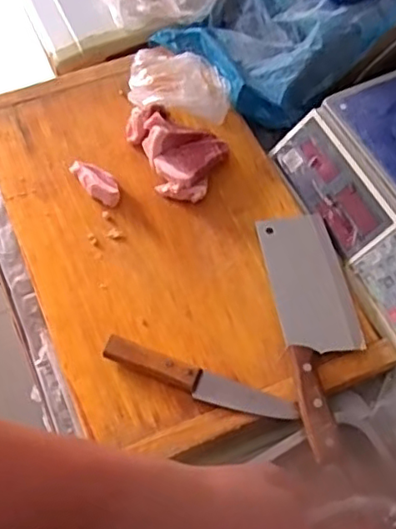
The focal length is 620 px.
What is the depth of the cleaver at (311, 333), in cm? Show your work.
Opposite edges: (281, 217), (338, 456)
Real span ≈ 28.5 cm
Span in the image = √((338 - 281)² + (456 - 217)²) = 246 px
Distance = focal length × real span / span in the image = 620 × 28.5 / 246 = 71.8 cm
